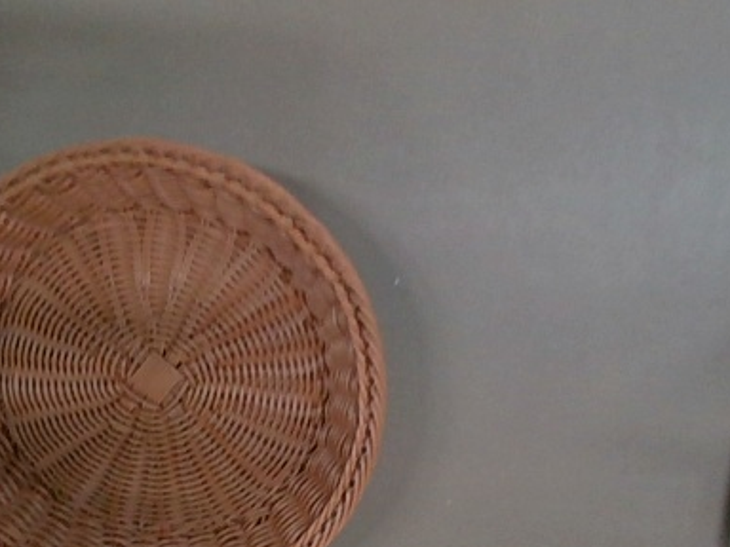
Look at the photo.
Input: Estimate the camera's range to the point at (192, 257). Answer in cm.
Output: approx. 47.4 cm
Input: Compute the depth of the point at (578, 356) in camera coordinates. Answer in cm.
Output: approx. 49.2 cm
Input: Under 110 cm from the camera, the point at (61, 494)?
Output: yep
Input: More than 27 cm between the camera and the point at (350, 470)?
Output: yep
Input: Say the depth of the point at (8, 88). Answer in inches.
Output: approx. 19.0 in
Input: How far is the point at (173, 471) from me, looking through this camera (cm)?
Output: approx. 48.4 cm
